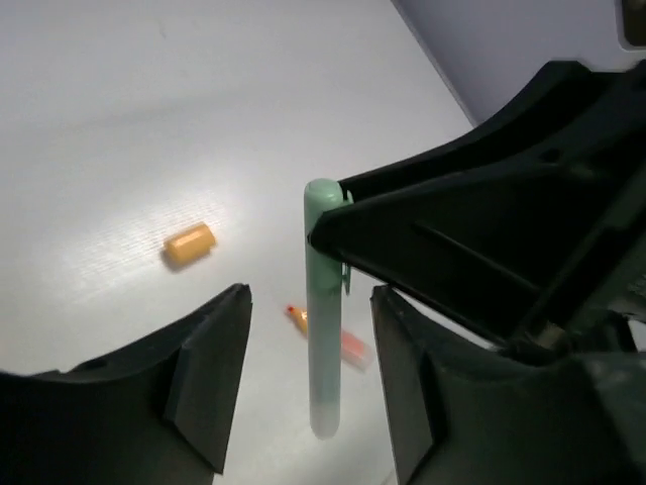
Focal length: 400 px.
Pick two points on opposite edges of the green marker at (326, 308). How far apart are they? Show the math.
Real size ≈ 1.3 cm
Edge pixels: (307, 308), (340, 308)
Apparent size = 340 − 307 = 33 px
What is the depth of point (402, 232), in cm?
13.4
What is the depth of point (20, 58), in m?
0.338
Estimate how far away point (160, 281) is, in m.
0.331
